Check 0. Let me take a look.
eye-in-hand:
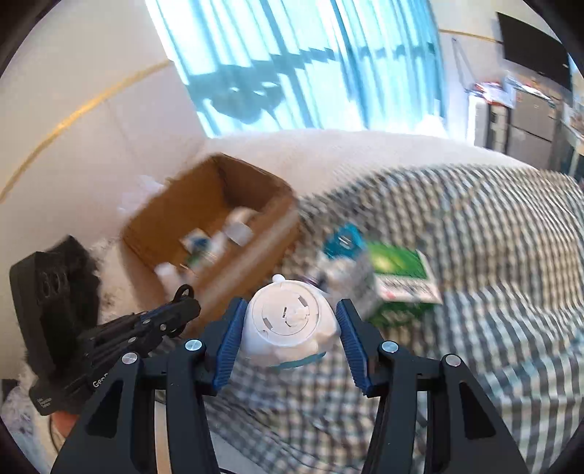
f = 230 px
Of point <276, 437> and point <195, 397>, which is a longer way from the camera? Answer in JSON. {"estimate": "point <276, 437>"}
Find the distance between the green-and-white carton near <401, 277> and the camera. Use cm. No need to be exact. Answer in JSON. {"estimate_cm": 22}
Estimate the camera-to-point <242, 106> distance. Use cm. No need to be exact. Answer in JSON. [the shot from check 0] {"estimate_cm": 96}
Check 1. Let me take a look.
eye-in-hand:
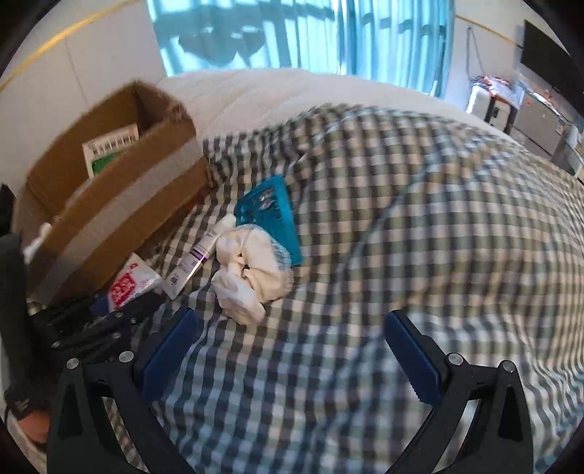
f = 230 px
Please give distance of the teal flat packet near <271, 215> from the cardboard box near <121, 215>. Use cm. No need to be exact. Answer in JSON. {"estimate_cm": 14}
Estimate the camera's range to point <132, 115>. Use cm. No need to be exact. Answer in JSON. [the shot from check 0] {"estimate_cm": 55}
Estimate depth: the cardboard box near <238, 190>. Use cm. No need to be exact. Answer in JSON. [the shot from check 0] {"estimate_cm": 44}
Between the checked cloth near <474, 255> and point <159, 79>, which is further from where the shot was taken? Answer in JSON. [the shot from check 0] {"estimate": "point <159, 79>"}
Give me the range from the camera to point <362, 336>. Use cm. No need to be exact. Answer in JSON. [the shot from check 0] {"estimate_cm": 8}
